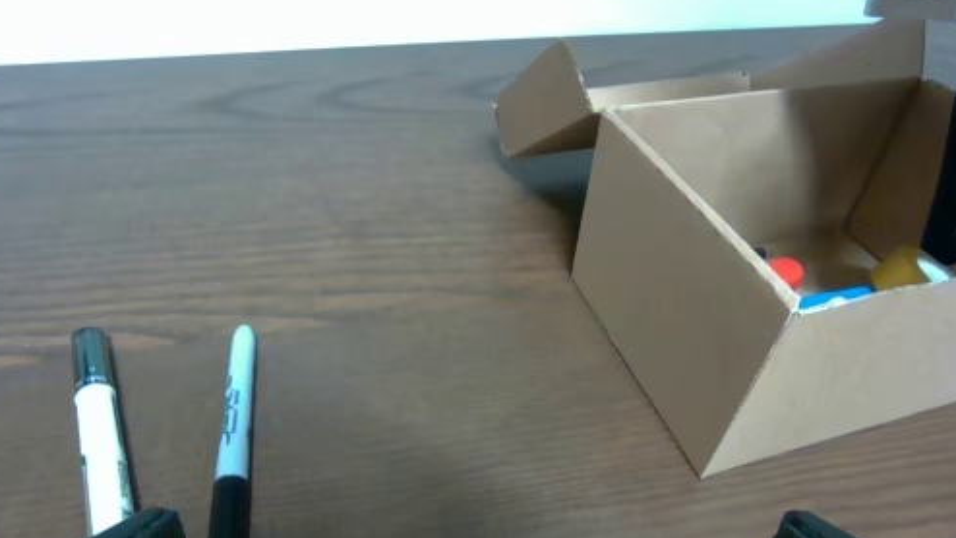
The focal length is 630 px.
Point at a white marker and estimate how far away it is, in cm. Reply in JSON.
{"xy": [105, 465], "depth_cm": 23.8}
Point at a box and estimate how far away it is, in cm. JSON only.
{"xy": [792, 169], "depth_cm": 34.7}
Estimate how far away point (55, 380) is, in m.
0.285
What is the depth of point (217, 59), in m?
0.540
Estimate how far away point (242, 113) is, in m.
0.472
